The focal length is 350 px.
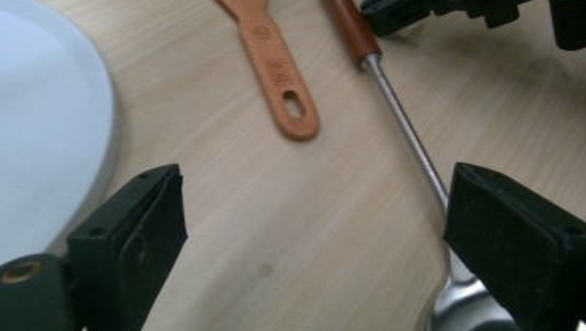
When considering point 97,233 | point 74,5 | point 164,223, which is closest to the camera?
point 97,233

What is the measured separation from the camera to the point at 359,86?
0.712 ft

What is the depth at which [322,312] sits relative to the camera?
153 mm

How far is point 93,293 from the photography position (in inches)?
2.50

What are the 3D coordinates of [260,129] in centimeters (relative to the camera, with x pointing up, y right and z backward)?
(2.0, -1.8, -19.1)

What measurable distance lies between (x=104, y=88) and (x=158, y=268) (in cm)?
13.2

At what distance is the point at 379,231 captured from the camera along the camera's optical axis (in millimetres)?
175

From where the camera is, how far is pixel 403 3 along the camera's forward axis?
219 mm

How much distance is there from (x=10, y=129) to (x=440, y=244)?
0.22 meters

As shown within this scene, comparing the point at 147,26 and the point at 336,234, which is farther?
the point at 147,26

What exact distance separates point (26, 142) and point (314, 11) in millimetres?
192

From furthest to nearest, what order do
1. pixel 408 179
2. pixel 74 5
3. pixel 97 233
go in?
pixel 74 5 → pixel 408 179 → pixel 97 233

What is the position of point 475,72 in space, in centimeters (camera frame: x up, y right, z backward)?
(6.4, 12.6, -24.0)

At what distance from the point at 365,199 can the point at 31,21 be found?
21.3cm

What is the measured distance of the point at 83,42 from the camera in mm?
186

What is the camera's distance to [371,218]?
0.18 meters

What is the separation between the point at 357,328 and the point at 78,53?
0.656 feet

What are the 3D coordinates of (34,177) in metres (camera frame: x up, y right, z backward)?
(-0.005, -0.117, -0.150)

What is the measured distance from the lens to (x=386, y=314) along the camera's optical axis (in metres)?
0.16

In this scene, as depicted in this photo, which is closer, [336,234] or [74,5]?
[336,234]

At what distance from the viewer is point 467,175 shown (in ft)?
0.30

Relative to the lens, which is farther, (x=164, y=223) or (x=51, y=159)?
(x=51, y=159)

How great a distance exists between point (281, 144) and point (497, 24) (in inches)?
6.06
